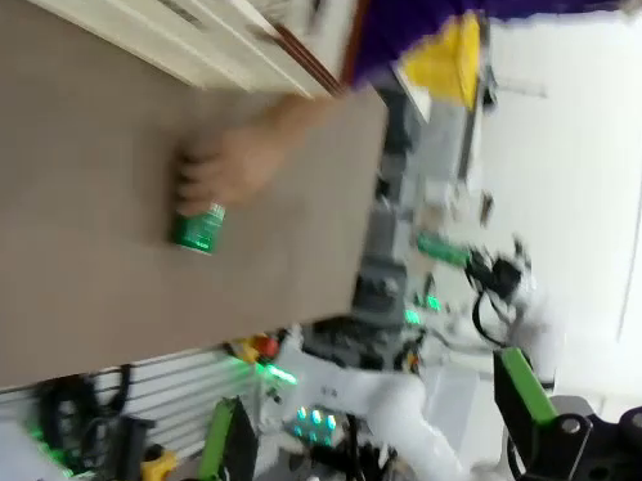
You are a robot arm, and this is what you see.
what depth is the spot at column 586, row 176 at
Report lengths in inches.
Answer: 156.2
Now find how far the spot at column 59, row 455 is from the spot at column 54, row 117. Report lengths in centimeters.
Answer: 43.8
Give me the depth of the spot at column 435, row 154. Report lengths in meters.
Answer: 3.943
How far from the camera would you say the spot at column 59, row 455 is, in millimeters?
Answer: 515
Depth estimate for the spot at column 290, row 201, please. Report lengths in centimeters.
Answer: 86.3
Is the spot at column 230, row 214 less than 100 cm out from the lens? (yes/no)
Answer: Yes
